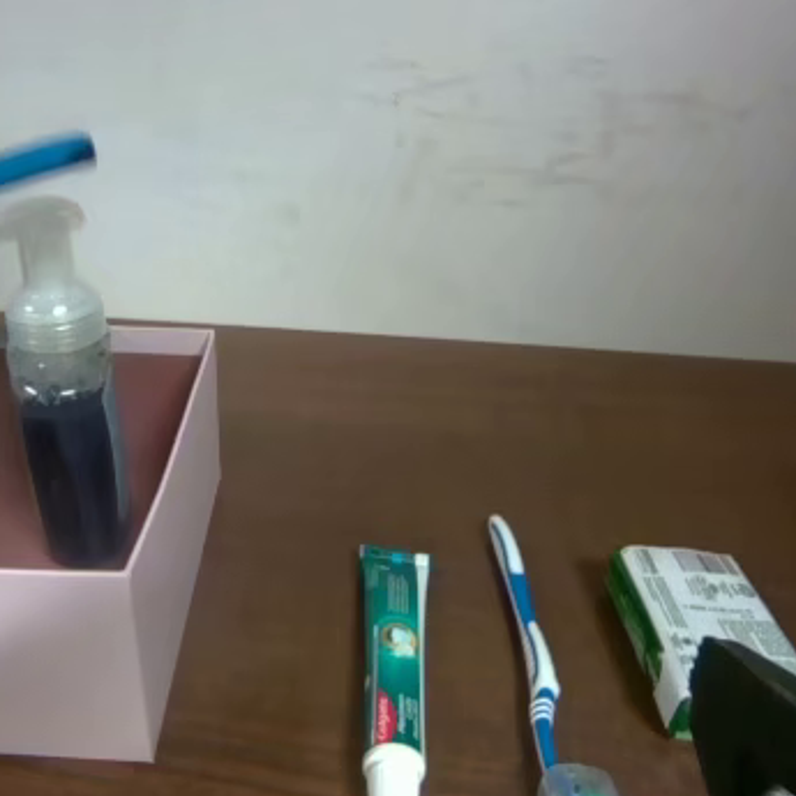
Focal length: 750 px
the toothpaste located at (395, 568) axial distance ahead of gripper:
22 cm
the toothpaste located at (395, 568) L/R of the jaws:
Right
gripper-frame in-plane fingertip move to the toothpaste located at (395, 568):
Right 5 cm, down 14 cm
